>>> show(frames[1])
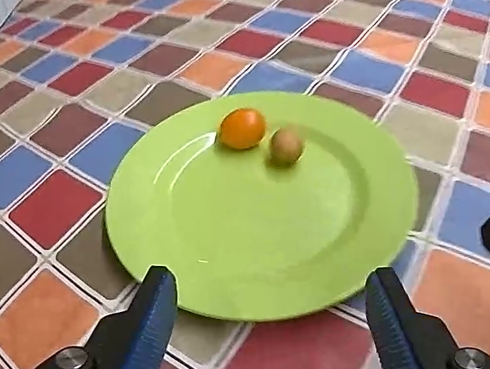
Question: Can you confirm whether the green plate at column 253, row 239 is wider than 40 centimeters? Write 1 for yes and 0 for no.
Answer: 0

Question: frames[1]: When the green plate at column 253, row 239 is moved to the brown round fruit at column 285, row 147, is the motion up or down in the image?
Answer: Up

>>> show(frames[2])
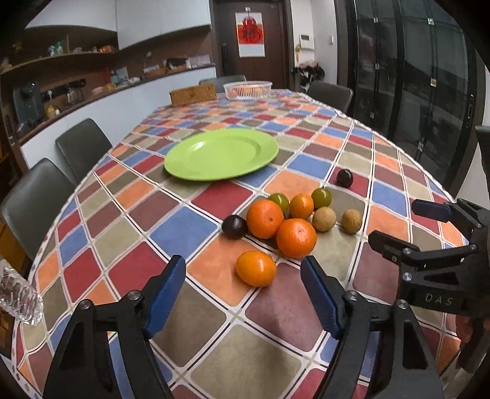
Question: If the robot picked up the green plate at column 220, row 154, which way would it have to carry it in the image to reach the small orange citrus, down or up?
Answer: Down

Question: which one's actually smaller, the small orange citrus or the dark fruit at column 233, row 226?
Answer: The dark fruit

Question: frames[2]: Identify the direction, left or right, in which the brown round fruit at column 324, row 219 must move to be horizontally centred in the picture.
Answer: Left

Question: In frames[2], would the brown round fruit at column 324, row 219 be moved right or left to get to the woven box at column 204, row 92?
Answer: Left

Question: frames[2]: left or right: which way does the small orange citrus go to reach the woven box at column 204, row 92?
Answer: Left

